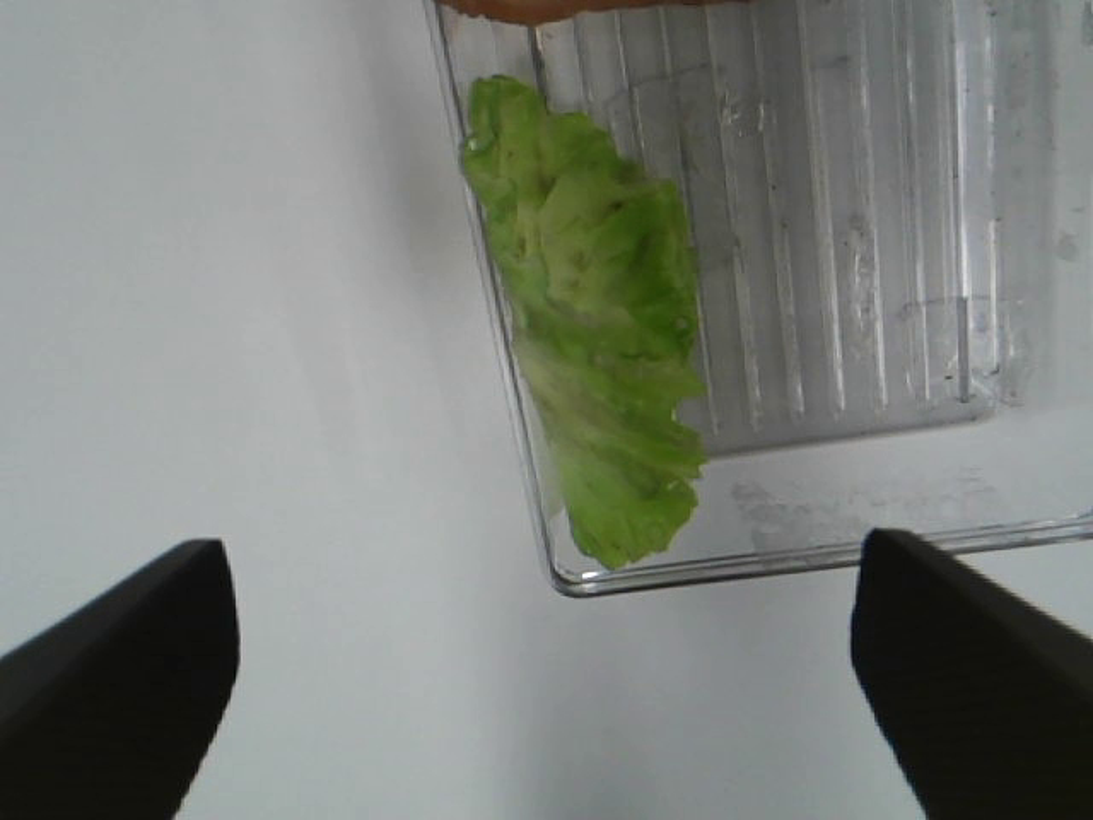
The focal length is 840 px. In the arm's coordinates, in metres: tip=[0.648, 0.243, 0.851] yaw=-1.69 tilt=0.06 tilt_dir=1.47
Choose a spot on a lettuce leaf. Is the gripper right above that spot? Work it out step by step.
Lettuce leaf: at (586, 234)
Going straight down, the gripper lands at: (555, 420)
Error right in the picture ≈ 0.005 m
Error up in the picture ≈ 0.031 m
Picture right, in the arm's axes = (cos(yaw), sin(yaw)) = (cos(-1.69), sin(-1.69)) = (-0.119, -0.993)
Picture up, in the arm's axes = (-sin(yaw), cos(yaw)) = (0.993, -0.119)
Move = error right × picture right + error up × picture up = 0.005 × (-0.119, -0.993) + 0.031 × (0.993, -0.119) = (0.030, -0.009) m
Goal = tip + move = (0.648, 0.243) + (0.030, -0.009) = (0.678, 0.234) m
Length of the move = √(0.030² + (-0.009)²) = 0.031 m
Lined up (within 0.02 m)? 0.031 ≥ 0.02, so no
